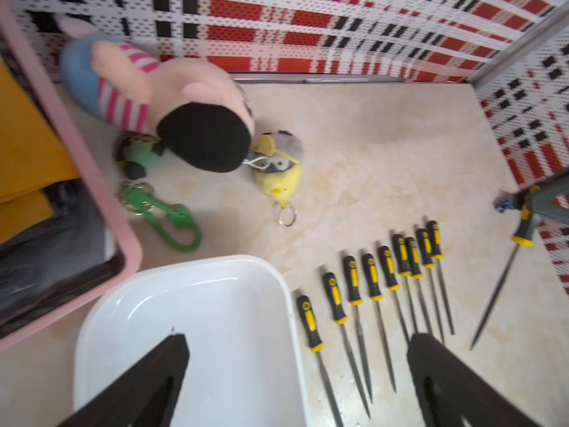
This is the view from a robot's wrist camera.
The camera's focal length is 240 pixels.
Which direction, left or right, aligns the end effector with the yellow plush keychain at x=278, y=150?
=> left
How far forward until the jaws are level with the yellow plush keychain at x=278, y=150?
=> approx. 23 centimetres
